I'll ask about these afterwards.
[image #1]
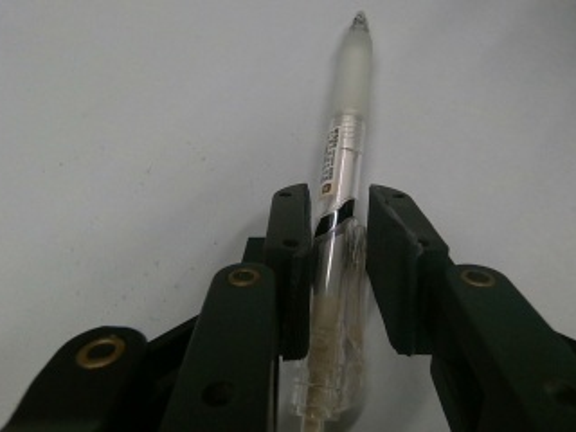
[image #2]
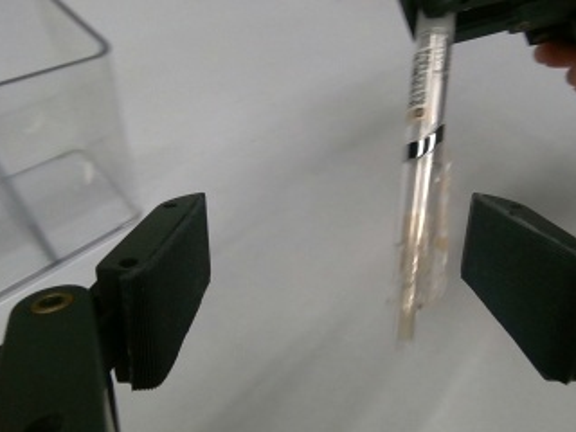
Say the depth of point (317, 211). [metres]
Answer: Close to 0.209 meters.
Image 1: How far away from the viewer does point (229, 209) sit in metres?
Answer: 0.116 meters from the camera.
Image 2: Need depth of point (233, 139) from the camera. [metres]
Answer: Looks like 0.232 meters.
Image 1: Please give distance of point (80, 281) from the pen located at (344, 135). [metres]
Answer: Roughly 0.084 meters in a straight line.
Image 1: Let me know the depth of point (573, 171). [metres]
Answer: Roughly 0.123 meters.
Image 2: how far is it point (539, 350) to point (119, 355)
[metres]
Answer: 0.083 meters or so.
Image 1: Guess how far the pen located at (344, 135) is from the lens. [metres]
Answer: That's 0.117 meters.
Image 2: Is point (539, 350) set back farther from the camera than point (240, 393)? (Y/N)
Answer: N
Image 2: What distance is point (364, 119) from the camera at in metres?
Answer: Approximately 0.265 meters.
